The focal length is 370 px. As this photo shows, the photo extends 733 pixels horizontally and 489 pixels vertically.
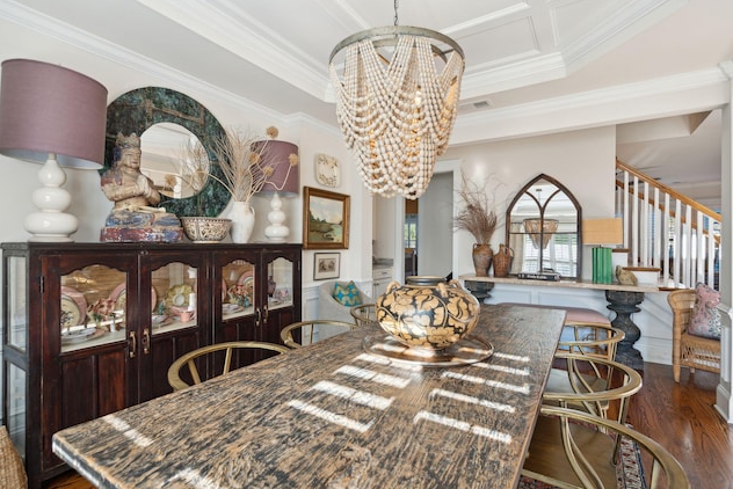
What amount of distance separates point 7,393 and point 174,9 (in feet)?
7.05

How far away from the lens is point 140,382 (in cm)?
200

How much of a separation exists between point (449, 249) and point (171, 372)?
5.72 metres

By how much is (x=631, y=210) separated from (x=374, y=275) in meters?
3.26

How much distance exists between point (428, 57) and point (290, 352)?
52.0 inches

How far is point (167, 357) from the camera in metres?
2.13

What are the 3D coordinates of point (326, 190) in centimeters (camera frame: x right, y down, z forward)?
(-41, -55, 380)

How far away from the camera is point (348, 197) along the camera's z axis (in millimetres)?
4047

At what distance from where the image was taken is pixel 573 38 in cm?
254

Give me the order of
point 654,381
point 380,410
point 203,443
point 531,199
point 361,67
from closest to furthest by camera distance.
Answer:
point 203,443 → point 380,410 → point 361,67 → point 654,381 → point 531,199

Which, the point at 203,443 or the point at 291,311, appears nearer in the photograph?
the point at 203,443

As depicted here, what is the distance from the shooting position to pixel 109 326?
1.92 m

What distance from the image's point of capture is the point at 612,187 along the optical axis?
3.99 meters

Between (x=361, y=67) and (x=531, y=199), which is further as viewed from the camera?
(x=531, y=199)

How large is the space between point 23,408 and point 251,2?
2.41 meters

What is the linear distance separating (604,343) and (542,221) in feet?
8.49

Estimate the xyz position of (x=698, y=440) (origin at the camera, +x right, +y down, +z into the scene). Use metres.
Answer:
(2.09, 1.24, 2.34)

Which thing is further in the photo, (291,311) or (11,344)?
(291,311)

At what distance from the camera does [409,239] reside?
25.3 feet

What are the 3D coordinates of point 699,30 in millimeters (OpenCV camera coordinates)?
(1921, -1232, 2149)

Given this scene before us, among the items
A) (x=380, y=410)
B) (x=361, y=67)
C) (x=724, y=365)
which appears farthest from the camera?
(x=724, y=365)

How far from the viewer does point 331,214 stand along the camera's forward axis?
3847mm

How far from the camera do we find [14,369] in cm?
179
